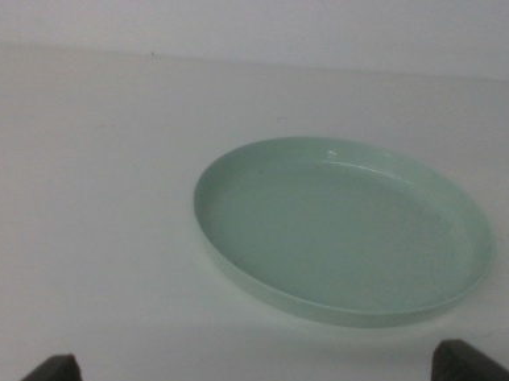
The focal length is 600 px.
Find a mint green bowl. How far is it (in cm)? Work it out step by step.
Position in the image: (346, 235)
Edges: (194, 203), (490, 262)
Apparent size = sqrt((490 - 194)^2 + (262 - 203)^2) = 302 px
Actual size: about 18.1 cm
Distance from the camera = focal length * actual size / apparent size = 600 * 18.1 / 302 = 36.0 cm
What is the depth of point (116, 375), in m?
0.28
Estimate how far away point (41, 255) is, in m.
0.34
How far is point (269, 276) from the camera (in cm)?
33.8
